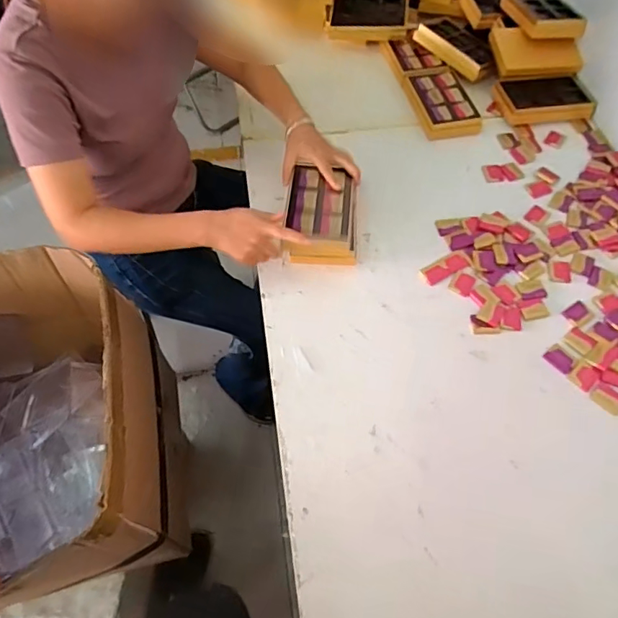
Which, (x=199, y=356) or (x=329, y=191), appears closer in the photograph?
(x=329, y=191)

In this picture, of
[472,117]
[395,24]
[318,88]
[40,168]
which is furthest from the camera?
[318,88]

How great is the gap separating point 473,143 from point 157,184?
2.078 ft

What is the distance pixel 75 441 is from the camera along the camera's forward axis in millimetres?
968

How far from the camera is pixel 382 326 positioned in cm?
77.6

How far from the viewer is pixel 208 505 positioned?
1.400 metres

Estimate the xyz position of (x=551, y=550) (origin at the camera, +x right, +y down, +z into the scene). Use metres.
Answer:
(0.290, 0.289, 0.611)

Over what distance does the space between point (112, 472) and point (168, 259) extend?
1.567ft

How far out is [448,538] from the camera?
0.614m

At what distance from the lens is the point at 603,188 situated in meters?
0.934

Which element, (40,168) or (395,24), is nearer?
(40,168)

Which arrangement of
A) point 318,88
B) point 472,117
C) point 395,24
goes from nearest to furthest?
point 472,117 → point 395,24 → point 318,88

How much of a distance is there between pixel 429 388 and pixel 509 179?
47.0 centimetres

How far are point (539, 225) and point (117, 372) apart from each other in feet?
2.443

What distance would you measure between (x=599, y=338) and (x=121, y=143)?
0.863 meters

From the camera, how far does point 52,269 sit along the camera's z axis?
2.976 feet

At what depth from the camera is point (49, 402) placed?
39.49 inches

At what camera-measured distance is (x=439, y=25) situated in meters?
1.158

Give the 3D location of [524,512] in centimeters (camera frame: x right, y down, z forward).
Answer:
(26.5, 25.1, 63.0)

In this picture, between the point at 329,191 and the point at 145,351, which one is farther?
the point at 145,351

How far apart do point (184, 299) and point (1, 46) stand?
52.3 centimetres

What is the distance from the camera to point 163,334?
5.037 feet

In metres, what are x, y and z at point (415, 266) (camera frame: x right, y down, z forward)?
(0.173, -0.069, 0.832)
